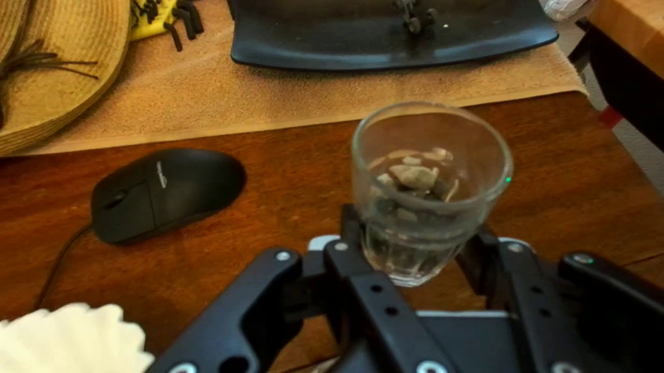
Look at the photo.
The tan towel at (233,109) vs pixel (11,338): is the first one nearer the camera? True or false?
False.
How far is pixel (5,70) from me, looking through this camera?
11.6 in.
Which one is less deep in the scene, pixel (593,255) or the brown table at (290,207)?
Pixel (593,255).
